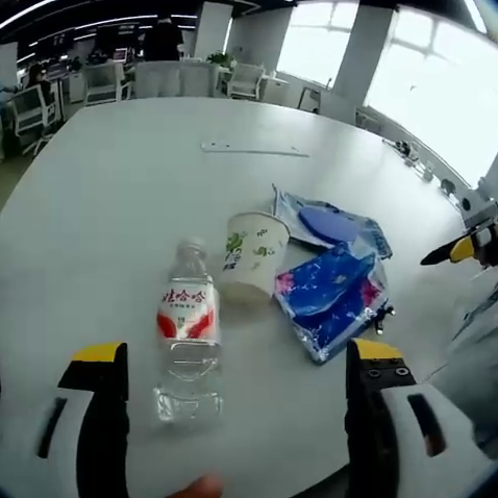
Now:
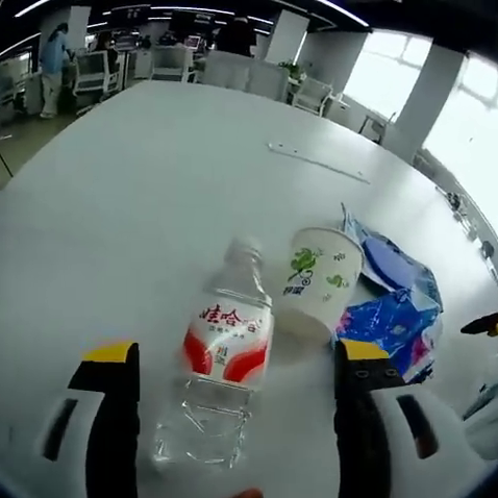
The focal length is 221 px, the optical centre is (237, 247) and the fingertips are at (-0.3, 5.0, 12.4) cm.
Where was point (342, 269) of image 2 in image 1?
[265, 241]
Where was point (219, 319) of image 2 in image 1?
[174, 298]
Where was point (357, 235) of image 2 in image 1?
[292, 208]
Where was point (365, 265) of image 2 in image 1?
[301, 231]
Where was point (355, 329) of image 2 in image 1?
[299, 286]
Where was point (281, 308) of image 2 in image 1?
[222, 282]
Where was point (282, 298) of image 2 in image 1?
[222, 274]
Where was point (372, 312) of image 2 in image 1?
[313, 269]
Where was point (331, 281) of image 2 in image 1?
[257, 253]
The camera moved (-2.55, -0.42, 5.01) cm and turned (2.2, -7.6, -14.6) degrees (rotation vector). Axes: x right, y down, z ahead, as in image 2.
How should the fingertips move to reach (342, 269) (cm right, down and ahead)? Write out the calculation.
Match in image 1: (265, 241)
Lens distortion: too large to triangulate
Estimated depth ≈ 15.4 cm
Right of the camera ≈ 8.0 cm
Down from the camera ≈ 1.6 cm
Offset = (right, down, depth) - fingertips = (8.0, 1.6, 15.4) - (-0.3, 5.0, 12.4) = (8.3, -3.4, 3.0) cm
Between the fingers? no
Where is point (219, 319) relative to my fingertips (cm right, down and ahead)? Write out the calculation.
Match in image 1: (174, 298)
Lens distortion: small
With the camera's turn undone = (174, 298) rotated by (-2.2, 7.6, 14.6) degrees = (193, 292)
Disparity in y = 292 - 319 = -27 px
Pixels from centre = 292 - 247 = 45 px
Depth = (focal length × move down - pixels from centre × move ahead) / disparity = (221 × (-0.42) - 45 × 5.01) / (-27) = (-92.82 - 225.45) / (-27) = -318.27 / (-27) = 11.8 cm
Right of the camera ≈ -1.0 cm
Down from the camera ≈ 4.0 cm
Offset = (right, down, depth) - fingertips = (-1.0, 4.0, 11.8) - (-0.3, 5.0, 12.4) = (-0.7, -1.0, -0.6) cm
Between the fingers? maybe
